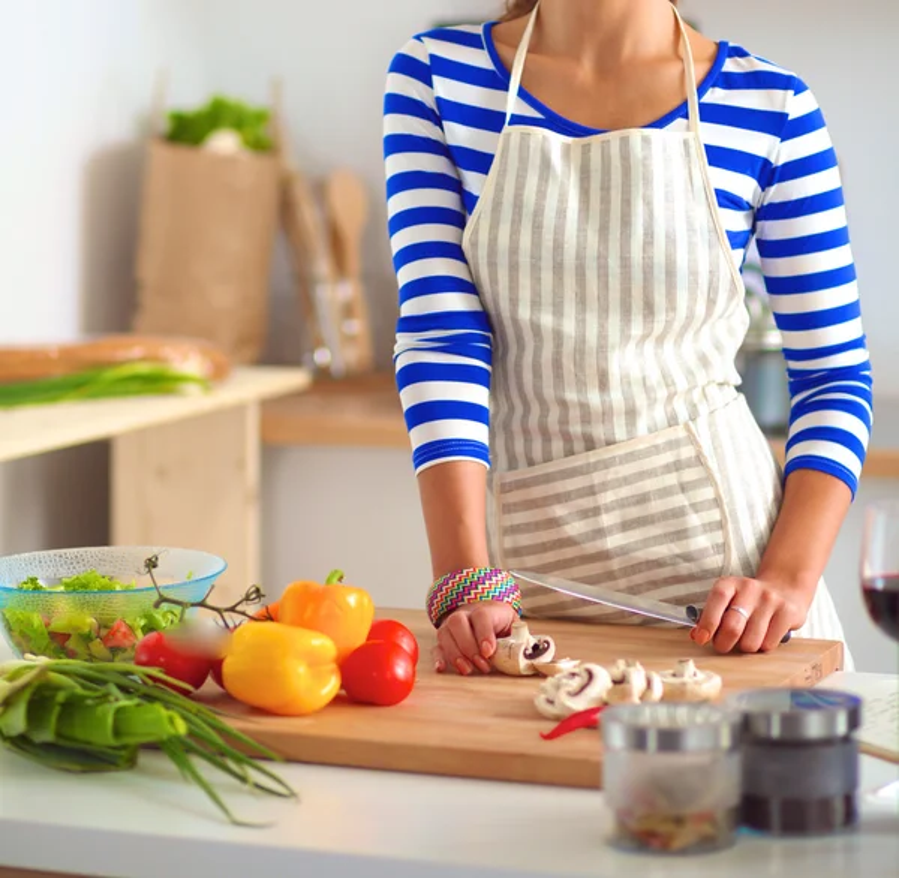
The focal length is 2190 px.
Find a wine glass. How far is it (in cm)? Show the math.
Position in the image: (881, 565)
Edge pixels: (880, 502), (887, 636)
Apparent size = √((887 - 880)² + (636 - 502)²) = 134 px
Real size ≈ 9.8 cm
Depth = focal length × real size / apparent size = 2190 × 9.8 / 134 = 160.2 cm
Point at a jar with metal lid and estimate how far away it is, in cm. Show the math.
Position in the image: (672, 776)
Edge pixels: (658, 703), (688, 853)
Apparent size = √((688 - 658)² + (853 - 703)²) = 153 px
Real size ≈ 10.3 cm
Depth = focal length × real size / apparent size = 2190 × 10.3 / 153 = 147.4 cm
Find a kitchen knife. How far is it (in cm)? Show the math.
Position in the image: (619, 598)
Edge pixels: (511, 574), (790, 637)
Apparent size = √((790 - 511)² + (637 - 574)²) = 286 px
Real size ≈ 25.6 cm
Depth = focal length × real size / apparent size = 2190 × 25.6 / 286 = 196.0 cm
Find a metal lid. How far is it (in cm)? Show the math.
Position in the image: (670, 727)
Edge pixels: (601, 727), (739, 728)
Apparent size = √((739 - 601)² + (728 - 727)²) = 138 px
Real size ≈ 9.2 cm
Depth = focal length × real size / apparent size = 2190 × 9.2 / 138 = 146.0 cm
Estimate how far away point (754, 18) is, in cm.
400.5
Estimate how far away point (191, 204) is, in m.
3.832
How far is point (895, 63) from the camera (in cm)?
393.9
